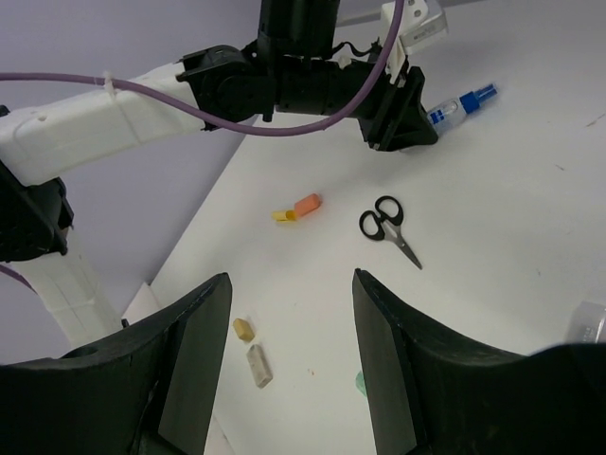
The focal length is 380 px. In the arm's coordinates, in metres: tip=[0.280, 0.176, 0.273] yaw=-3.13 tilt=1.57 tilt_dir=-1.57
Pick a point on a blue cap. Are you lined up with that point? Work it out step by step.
Blue cap: pixel (472, 100)
Spot straight below the gripper: (496, 408)
Gap right in the picture ~ 0.089 m, after correcting for the viewing angle (in raw pixels, the point is left of the landing spot)
Gap up in the picture ~ 0.313 m
Picture right, in the arm's axes = (cos(yaw), sin(yaw)) = (cos(-3.13), sin(-3.13)) = (-1.000, -0.012)
Picture up, in the arm's axes = (-sin(yaw), cos(yaw)) = (0.012, -1.000)
Move = gap right * picture right + gap up * picture up = 0.089 * (-1.000, -0.012) + 0.313 * (0.012, -1.000) = (-0.085, -0.314) m
Goal = tip + move = (0.280, 0.176) + (-0.085, -0.314) = (0.195, -0.138) m
Distance to move = sqrt((-0.085)**2 + (-0.314)**2) = 0.325 m
Lined up (within 0.02 m)? 0.325 >= 0.02, so no
